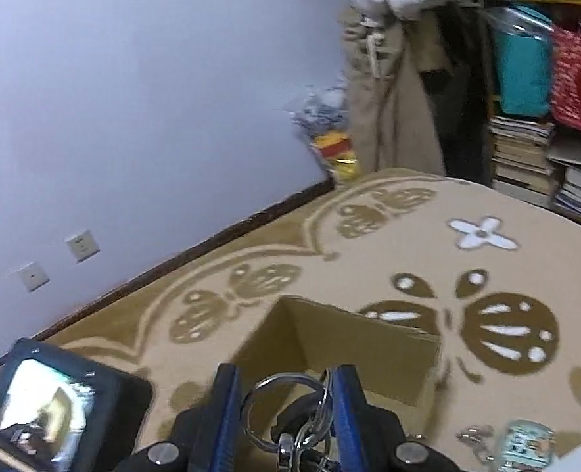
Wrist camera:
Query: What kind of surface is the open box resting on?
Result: It rests on a beige floor covering with a brown and white floral pattern.
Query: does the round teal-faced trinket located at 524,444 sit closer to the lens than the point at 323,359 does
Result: yep
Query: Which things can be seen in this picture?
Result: An open box, a dark gripper, a shiny black object, a small round teal item, wall outlets, hanging fabric, bags and a stack of papers or books are in view.
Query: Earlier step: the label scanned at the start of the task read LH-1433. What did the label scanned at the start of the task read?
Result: LH-1433
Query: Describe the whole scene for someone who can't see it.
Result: A dark gripper reaches over an open tan box in a room with a pale wall, and there are dark items by the gripper's tips. A shiny black object is at the lower left, and a few small items lie at the lower right. Hanging fabric, bags and shelves of stacked items are at the back.
